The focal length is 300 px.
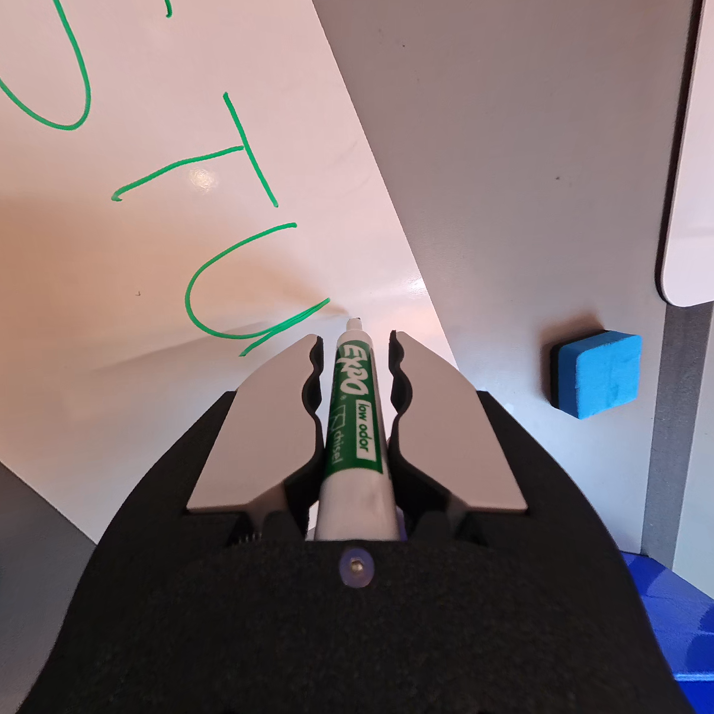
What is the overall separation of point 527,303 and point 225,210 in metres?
0.182

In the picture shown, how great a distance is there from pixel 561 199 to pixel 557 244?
0.083 feet

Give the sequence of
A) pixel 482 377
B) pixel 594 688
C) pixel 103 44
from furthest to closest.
pixel 482 377
pixel 103 44
pixel 594 688

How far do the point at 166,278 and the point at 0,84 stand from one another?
8.4 cm

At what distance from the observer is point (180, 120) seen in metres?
0.128

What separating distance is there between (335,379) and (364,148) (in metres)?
0.119

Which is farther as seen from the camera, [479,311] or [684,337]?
[684,337]

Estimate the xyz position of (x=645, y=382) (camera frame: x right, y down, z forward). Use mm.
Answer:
(228, 20, 236)

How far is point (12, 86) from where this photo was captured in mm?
114

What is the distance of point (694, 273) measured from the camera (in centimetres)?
21.3

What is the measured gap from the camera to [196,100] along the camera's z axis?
0.419 feet

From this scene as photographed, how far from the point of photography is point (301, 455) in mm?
73

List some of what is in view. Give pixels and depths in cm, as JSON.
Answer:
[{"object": "green-labelled marker", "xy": [353, 425], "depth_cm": 8.2}]

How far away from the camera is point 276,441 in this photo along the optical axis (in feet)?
0.252

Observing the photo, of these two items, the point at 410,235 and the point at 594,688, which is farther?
the point at 410,235

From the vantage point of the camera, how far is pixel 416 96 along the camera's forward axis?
0.147 metres

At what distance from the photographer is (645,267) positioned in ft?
0.679

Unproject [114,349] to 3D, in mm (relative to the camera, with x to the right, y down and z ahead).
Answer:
(-117, -4, 144)
